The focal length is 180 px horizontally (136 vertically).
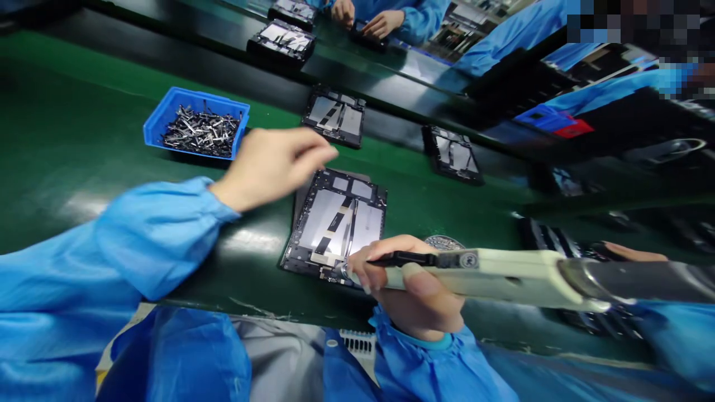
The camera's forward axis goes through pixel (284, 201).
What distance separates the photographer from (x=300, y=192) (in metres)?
0.30

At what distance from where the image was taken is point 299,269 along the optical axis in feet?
0.80

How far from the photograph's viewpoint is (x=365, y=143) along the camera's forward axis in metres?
0.43

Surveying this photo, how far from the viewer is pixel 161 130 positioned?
0.26m

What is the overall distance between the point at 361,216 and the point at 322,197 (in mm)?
81

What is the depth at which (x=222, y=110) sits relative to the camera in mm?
304

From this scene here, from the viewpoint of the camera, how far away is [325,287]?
0.25 meters

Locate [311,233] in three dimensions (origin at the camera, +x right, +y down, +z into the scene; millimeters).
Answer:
(41, 65, 267)

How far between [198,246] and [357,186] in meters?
0.29

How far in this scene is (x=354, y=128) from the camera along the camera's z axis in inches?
17.00

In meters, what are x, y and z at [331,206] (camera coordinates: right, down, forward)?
(0.079, 0.011, 0.299)

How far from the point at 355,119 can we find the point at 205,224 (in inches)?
19.69

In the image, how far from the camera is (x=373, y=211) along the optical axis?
0.32m

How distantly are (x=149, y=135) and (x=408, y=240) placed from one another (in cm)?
34.2

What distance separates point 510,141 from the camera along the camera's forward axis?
2.478 ft

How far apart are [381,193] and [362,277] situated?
9.58 inches

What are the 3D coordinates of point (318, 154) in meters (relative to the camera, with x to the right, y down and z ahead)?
(0.034, -0.062, 0.174)
